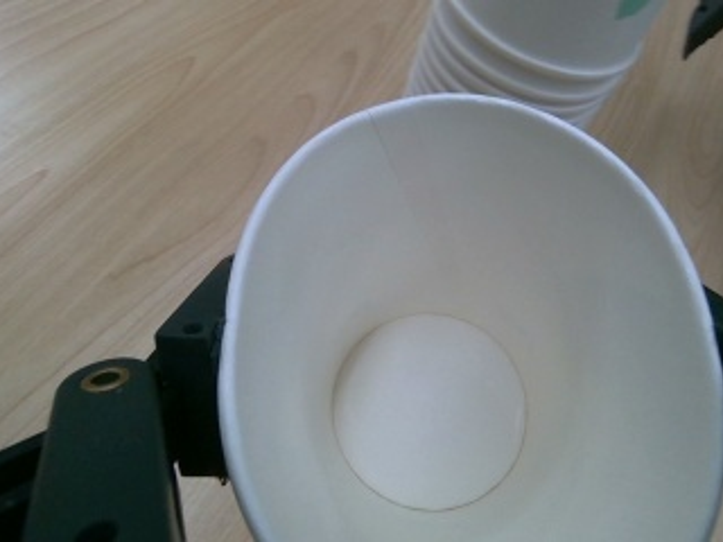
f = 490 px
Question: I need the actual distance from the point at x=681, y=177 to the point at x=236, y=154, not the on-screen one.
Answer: They're about 26.2 cm apart.

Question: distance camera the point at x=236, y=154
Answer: 24.1 cm, roughly.

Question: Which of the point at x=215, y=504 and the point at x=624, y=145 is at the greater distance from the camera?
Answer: Farther: the point at x=624, y=145

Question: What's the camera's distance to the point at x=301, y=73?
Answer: That's 27.6 cm.

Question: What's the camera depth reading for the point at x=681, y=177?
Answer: That's 29.1 cm.

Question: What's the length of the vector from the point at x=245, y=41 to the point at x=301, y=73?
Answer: Roughly 3.8 cm.

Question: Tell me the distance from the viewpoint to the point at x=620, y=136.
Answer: It's 29.9 cm away.

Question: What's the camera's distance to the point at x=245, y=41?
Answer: The depth is 28.2 cm.

